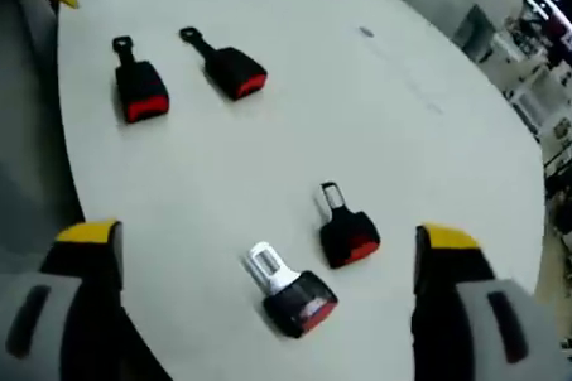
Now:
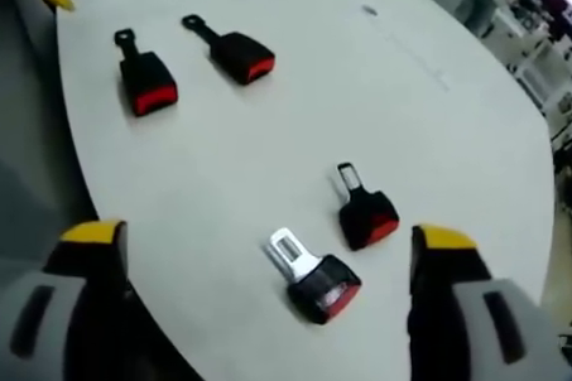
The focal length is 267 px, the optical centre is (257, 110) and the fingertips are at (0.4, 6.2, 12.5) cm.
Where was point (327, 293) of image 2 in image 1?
[302, 309]
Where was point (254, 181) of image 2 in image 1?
[238, 194]
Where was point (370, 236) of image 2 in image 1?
[349, 256]
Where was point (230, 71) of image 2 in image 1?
[222, 85]
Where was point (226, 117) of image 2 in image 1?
[215, 131]
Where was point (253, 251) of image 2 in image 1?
[233, 263]
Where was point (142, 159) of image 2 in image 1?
[131, 166]
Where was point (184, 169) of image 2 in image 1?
[172, 179]
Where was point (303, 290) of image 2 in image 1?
[279, 304]
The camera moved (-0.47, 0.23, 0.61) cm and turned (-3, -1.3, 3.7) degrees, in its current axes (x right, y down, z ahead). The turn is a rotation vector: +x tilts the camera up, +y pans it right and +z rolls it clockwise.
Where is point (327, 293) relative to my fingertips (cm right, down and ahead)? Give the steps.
Match in image 1: (302, 309)
Lens distortion: too large to triangulate
Depth by eye: about 16.3 cm
Right of the camera: about 5.3 cm
Down from the camera: about 13.9 cm
From the fingertips = (right, down, depth) - fingertips = (5.3, 13.9, 16.3) - (0.4, 6.2, 12.5) = (4.9, 7.7, 3.8) cm
Is that point where the fingertips would close? no
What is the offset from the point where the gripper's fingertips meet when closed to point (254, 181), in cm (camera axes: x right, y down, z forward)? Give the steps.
Match in image 1: (238, 194)
Lens distortion: small
With the camera's turn undone = (238, 194) rotated by (3, 1.3, -3.7) degrees = (249, 180)
Disparity in x = 249 - 254 = -5 px, too small to triangulate
Depth by eye: about 24.0 cm
Right of the camera = (x - centre x) * depth / focal length = (254 - 257) * 24.0 / 267 = -0.3 cm
Down from the camera = (y - centre y) * depth / focal length = (181 - 110) * 24.0 / 267 = 6.4 cm
From the fingertips = (right, down, depth) - fingertips = (-0.3, 6.4, 24.0) - (0.4, 6.2, 12.5) = (-0.7, 0.2, 11.5) cm
Is that point where the fingertips would close? no
